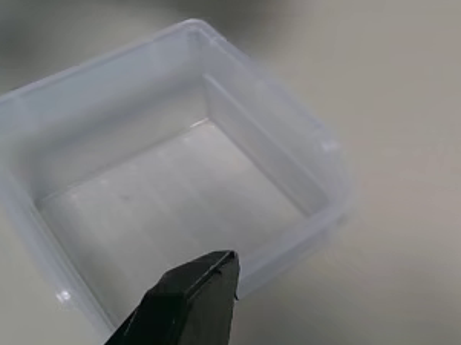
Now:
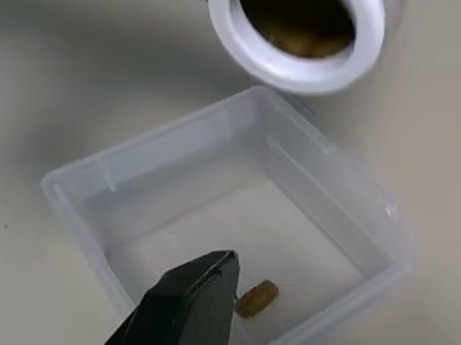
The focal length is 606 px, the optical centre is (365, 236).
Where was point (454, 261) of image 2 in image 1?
[397, 198]
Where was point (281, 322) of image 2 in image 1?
hidden
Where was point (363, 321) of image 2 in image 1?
[303, 260]
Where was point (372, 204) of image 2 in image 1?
[314, 143]
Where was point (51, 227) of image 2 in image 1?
out of view
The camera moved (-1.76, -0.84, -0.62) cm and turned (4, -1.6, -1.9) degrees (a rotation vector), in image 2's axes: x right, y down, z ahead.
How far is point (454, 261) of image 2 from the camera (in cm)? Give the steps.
Same point in image 1: (397, 198)
Lens distortion: small
Corrected for the turn = (397, 198) rotated by (-4, 1.6, 1.9) degrees = (414, 242)
Parallax in x = 414 - 454 = -40 px
Pixels from centre = 414 - 365 = 49 px
Depth = (focal length * move right - pixels from centre * move ahead) / parallax = (606 * (-1.76) - 49 * (-0.62)) / (-40) = (-1066.56 - (-30.38)) / (-40) = -1036.18 / (-40) = 25.9 cm
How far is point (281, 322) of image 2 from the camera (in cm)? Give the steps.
Same point in image 1: hidden, so can't triangulate
Estimated depth ~ 24.0 cm
